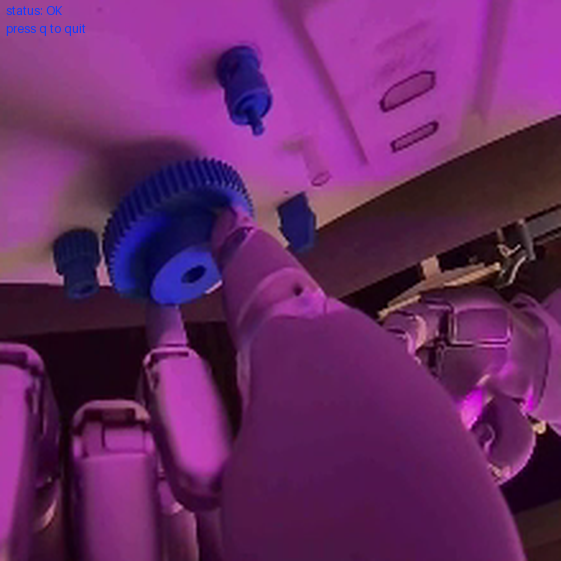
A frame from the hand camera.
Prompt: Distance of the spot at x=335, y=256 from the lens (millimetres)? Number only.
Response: 359

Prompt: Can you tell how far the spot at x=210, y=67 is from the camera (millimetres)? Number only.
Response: 98

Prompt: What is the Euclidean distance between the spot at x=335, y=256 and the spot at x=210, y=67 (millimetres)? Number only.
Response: 273

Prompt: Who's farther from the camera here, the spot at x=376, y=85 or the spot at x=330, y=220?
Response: spot at x=330, y=220

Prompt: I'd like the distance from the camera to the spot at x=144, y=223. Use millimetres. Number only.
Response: 115

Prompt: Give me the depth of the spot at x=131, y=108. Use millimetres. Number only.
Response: 98

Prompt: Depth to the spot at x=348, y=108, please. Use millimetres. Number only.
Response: 127

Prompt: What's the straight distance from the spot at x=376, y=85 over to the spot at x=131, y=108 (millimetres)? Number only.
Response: 83

